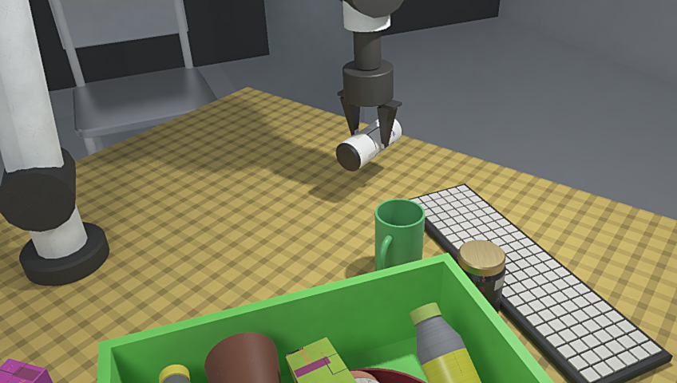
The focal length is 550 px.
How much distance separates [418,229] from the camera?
0.750 meters

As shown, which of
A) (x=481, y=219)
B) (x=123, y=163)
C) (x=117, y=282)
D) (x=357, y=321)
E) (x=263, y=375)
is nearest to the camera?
(x=263, y=375)

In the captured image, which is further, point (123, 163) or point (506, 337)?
point (123, 163)

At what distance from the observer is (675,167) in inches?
87.34

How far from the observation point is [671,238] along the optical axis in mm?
864

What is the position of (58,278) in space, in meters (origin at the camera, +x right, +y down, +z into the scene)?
(-0.410, 0.127, 0.803)

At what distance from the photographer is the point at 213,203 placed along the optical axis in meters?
0.987

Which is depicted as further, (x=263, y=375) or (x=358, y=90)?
(x=358, y=90)

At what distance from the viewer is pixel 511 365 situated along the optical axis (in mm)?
548

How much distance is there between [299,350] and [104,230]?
0.523 m

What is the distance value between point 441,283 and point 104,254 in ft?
1.714

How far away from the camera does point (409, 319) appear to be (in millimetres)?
685

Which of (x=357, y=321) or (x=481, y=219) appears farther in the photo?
(x=481, y=219)

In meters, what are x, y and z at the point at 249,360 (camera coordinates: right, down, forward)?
(-0.088, 0.167, 0.543)

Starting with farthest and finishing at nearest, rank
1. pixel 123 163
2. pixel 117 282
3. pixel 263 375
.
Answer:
1. pixel 123 163
2. pixel 117 282
3. pixel 263 375

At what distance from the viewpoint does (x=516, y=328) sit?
0.717 meters

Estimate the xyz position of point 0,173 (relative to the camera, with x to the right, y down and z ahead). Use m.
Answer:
(-1.450, -0.077, 2.352)

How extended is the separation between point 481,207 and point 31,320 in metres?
0.702

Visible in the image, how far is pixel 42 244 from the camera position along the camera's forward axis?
80.1 centimetres

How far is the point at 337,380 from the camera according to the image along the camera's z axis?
19.72 inches

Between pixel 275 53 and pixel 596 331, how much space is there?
5.523 feet

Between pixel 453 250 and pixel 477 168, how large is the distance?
0.280 meters

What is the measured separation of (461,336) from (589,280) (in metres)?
0.263
